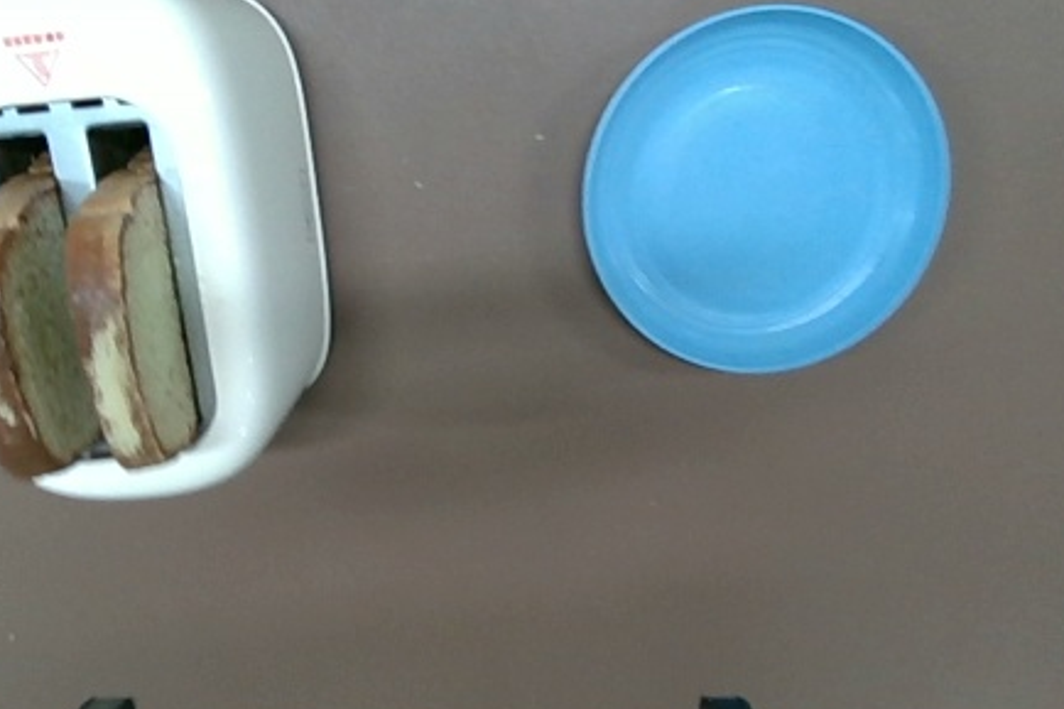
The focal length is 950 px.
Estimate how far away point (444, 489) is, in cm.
59.3
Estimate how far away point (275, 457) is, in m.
0.588
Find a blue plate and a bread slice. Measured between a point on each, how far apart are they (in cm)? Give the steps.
Blue plate: pixel (771, 177), depth ~ 53.2 cm
Bread slice: pixel (126, 312), depth ~ 33.0 cm
Difference in the image plane ~ 29.8 cm
Depth difference = 53.2 - 33.0 = 20.2 cm
Total distance = sqrt(difference in the image plane**2 + depth difference**2) = sqrt(29.8**2 + 20.2**2) = 36.0 cm
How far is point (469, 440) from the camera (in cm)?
58.4
